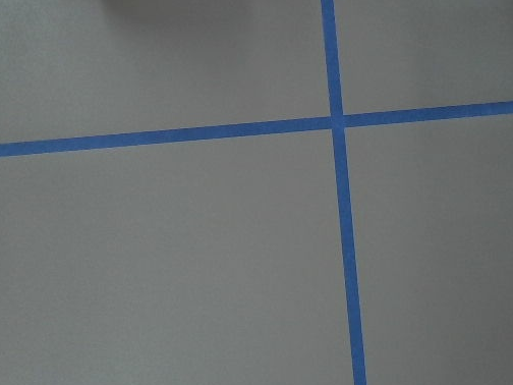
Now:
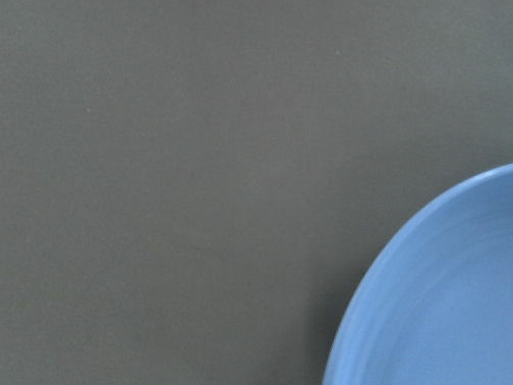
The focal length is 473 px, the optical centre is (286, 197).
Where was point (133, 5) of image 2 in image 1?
[489, 179]
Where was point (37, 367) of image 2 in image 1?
[476, 363]
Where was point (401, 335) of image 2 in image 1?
out of view
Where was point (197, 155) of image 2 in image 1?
out of view
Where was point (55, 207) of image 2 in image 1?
[470, 289]
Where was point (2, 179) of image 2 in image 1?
[444, 280]
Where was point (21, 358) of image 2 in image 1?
[468, 360]
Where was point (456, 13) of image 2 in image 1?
out of view
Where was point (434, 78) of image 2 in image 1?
out of view
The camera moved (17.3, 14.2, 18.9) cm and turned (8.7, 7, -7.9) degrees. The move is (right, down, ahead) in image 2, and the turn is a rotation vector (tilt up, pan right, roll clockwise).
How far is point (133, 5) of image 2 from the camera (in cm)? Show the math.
Same point in image 1: (489, 179)
Lens distortion: small
With the camera's turn undone = (489, 179) rotated by (-8.7, -7, 7.9) degrees = (421, 274)
Disparity in x = 421 - 133 = 288 px
Pixels from centre = 421 - 286 = 135 px
Depth = (focal length · move right - pixels from centre · move ahead) / disparity = (473 · 17.3 - 135 · 18.9) / 288 = (8182.9 - 2551.5) / 288 = 5631.4 / 288 = 19.6 cm
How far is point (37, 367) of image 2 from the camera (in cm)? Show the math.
Same point in image 1: (476, 363)
Lens distortion: small
With the camera's turn undone = (476, 363) rotated by (-8.7, -7, 7.9) degrees = (393, 462)
Disparity in x = 393 - 37 = 356 px
Pixels from centre = 393 - 286 = 107 px
Depth = (focal length · move right - pixels from centre · move ahead) / disparity = (473 · 17.3 - 107 · 18.9) / 356 = (8182.9 - 2022.3) / 356 = 6160.6 / 356 = 17.3 cm
